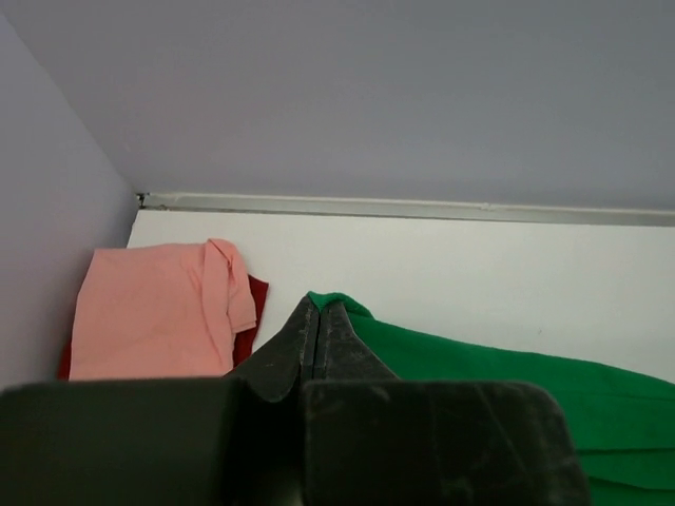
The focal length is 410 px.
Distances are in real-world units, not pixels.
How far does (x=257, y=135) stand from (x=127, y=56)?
185 mm

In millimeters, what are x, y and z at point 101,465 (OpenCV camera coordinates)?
(-18, 15, 30)

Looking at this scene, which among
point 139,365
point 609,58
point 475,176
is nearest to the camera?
point 609,58

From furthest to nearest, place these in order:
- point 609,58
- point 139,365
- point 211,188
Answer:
point 211,188 > point 139,365 > point 609,58

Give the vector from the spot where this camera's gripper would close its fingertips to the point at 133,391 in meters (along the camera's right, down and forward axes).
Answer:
(-0.011, -0.005, -0.115)

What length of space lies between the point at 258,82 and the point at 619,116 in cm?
46.9

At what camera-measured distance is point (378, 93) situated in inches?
20.50

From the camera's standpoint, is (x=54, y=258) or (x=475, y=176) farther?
(x=475, y=176)

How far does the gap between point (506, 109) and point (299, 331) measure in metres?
0.527

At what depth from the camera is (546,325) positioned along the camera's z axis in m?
0.601

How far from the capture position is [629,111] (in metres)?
0.526

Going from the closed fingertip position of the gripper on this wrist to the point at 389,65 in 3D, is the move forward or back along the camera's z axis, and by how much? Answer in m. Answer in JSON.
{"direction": "forward", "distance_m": 0.335}

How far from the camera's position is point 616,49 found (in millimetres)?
452

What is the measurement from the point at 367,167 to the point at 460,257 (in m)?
0.205

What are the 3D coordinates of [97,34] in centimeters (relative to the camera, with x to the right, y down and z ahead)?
(-27.6, -25.6, 46.4)

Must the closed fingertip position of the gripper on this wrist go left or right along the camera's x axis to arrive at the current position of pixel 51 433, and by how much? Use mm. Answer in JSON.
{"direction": "left", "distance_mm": 17}

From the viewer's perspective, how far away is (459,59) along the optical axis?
0.473m

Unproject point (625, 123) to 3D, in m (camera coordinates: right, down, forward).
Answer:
(0.380, -0.180, 0.544)

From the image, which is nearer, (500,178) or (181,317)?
(181,317)

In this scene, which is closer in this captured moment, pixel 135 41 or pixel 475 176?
pixel 135 41

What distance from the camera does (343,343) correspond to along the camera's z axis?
0.099 meters

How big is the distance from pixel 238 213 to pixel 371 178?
0.232 metres

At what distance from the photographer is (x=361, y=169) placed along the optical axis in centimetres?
65.0

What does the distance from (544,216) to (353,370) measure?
711mm

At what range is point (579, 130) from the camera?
21.99 inches

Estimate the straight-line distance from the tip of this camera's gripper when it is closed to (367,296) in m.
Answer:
0.478

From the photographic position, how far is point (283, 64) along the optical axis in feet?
1.606
